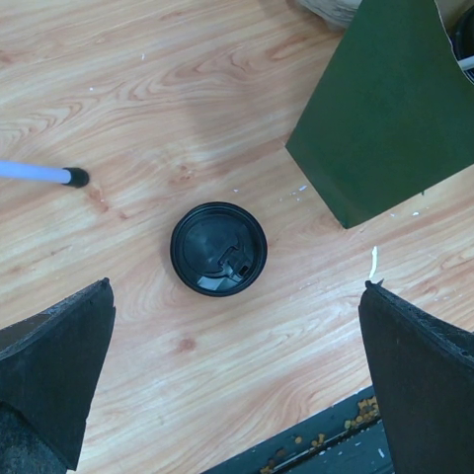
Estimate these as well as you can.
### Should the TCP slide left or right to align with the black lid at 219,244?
left

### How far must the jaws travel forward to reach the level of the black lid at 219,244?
~17.9cm

